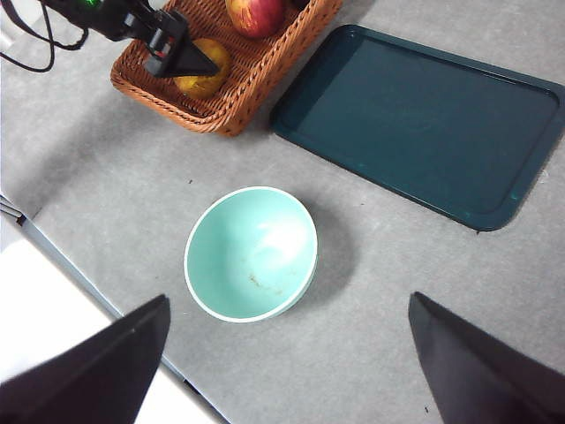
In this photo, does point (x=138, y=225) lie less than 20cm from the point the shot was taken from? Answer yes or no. No.
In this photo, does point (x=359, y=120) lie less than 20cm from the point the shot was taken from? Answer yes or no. No.
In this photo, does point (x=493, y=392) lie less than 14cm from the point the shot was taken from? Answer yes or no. Yes.
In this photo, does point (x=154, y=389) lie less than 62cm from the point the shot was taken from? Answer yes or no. Yes.
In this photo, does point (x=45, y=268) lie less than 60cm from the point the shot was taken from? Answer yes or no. Yes.
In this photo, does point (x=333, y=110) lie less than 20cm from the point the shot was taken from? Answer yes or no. No.
